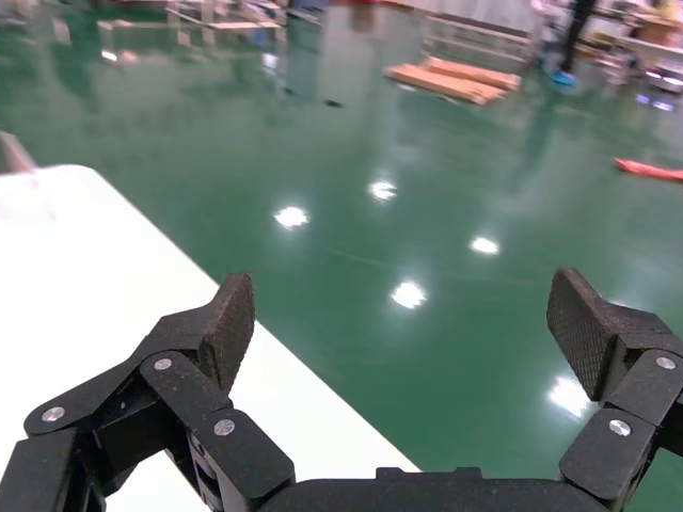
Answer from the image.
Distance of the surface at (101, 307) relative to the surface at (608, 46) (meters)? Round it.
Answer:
5.84m
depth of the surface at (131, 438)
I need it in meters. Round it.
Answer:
0.10m
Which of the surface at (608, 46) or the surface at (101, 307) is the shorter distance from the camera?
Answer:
The surface at (101, 307)
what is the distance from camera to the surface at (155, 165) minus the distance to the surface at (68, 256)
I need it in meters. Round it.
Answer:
1.74m
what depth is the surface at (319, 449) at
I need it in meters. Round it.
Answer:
0.52m
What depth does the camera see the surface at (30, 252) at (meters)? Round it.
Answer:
0.76m
